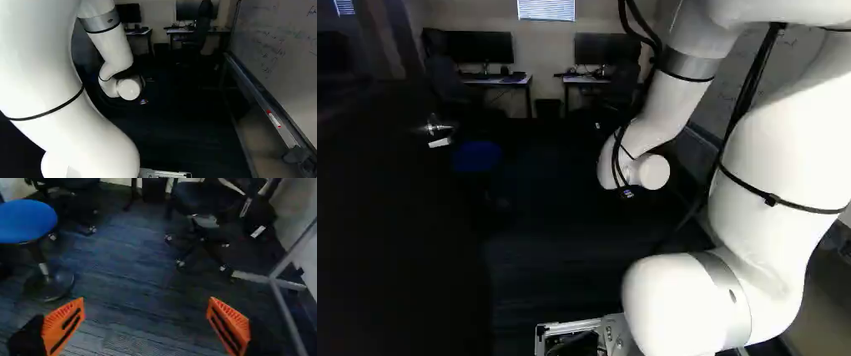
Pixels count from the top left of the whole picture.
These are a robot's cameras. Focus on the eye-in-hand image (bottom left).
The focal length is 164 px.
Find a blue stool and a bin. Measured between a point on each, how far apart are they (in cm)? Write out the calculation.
Blue stool: pixel (19, 221), depth ~ 75.7 cm
Bin: pixel (155, 183), depth ~ 209.8 cm
Gap across the image ~ 111.6 cm
Depth gap = 209.8 - 75.7 = 134.1 cm
Distance = sqrt(gap across the image**2 + depth gap**2) = sqrt(111.6**2 + 134.1**2) = 174.5 cm
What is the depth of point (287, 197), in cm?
167.1
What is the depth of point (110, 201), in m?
2.229
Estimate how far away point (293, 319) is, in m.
1.001
